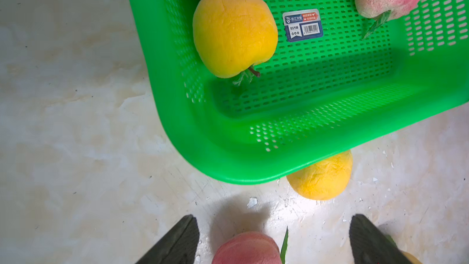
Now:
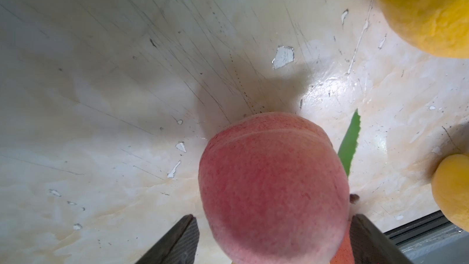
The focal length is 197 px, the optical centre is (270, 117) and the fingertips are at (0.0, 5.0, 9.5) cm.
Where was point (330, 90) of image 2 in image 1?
[278, 216]
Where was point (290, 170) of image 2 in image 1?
[252, 257]
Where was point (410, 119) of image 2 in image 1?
[333, 229]
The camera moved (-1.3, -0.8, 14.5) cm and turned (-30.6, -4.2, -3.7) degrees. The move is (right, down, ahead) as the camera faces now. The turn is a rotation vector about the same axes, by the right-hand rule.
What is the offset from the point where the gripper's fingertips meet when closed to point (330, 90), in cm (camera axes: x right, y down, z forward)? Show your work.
Same point in image 1: (278, 216)
Lens distortion: small
Corrected for the turn = (278, 216) rotated by (30.6, 4.2, 3.7) degrees = (289, 104)
Shift in x = 289 - 330 = -41 px
Pixels from centre = 289 - 270 = 19 px
Depth = (focal length * move right - pixels from centre * move ahead) / shift = (197 * (-1.3) - 19 * 14.5) / (-41) = (-256.1 - 275.5) / (-41) = -531.6 / (-41) = 13.0 cm
Right of the camera: about 4.0 cm
Down from the camera: about -1.6 cm
From the fingertips = (right, down, depth) - fingertips = (4.0, -1.6, 13.0) - (0.0, 5.0, 9.5) = (4.0, -6.6, 3.5) cm
Between the fingers? no
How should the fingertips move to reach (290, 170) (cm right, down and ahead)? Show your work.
Same point in image 1: (252, 257)
Lens distortion: small, but non-square pixels can throw off triangulation
Depth: about 7.6 cm
Right of the camera = (x - centre x) * depth / focal length = (290 - 270) * 7.6 / 197 = 0.8 cm
Down from the camera = (y - centre y) * depth / focal length = (170 - 117) * 7.6 / 197 = 2.0 cm
From the fingertips = (right, down, depth) - fingertips = (0.8, 2.0, 7.6) - (0.0, 5.0, 9.5) = (0.8, -3.0, -1.9) cm
Between the fingers? no
